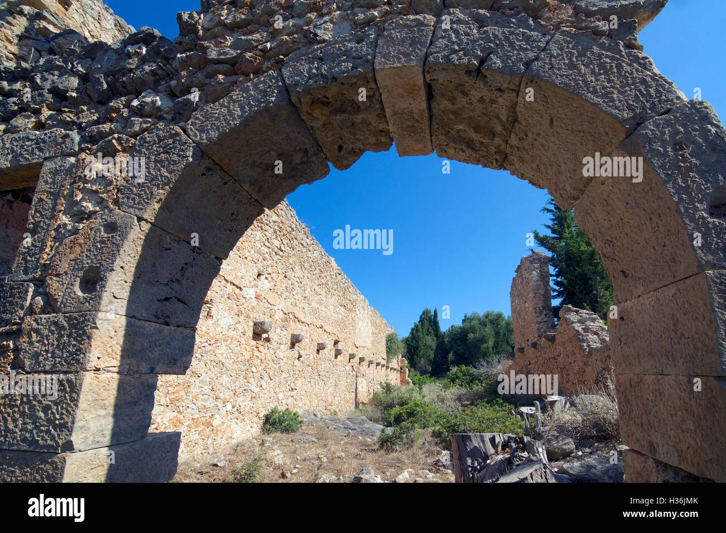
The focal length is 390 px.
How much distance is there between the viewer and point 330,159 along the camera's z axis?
9.71ft

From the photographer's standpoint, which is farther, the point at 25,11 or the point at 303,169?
the point at 25,11

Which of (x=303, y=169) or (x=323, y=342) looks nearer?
(x=303, y=169)

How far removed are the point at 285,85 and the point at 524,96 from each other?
1.47 metres

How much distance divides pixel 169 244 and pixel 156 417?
3.14 meters

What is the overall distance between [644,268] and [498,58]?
139 centimetres

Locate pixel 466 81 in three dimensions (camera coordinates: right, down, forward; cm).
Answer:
(61, -109, 228)

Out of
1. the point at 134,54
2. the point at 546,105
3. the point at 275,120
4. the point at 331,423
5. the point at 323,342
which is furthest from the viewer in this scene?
the point at 323,342

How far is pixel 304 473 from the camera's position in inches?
206

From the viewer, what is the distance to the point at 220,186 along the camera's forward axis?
110 inches

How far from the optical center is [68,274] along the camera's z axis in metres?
2.47

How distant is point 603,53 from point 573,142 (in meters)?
0.46

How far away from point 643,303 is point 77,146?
393 centimetres

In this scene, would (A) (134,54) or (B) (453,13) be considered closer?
(B) (453,13)

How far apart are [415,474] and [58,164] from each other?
5086mm

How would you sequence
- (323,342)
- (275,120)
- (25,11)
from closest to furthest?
(275,120) → (25,11) → (323,342)

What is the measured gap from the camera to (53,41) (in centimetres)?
346

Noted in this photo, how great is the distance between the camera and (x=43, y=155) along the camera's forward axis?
118 inches

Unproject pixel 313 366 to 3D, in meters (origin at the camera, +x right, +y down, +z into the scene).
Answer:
(-1.26, 2.57, 9.84)

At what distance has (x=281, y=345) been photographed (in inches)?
316

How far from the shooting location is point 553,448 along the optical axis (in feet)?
16.0

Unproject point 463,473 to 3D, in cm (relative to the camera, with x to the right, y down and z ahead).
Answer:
(101, 208, 387)

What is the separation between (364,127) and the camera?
2729mm
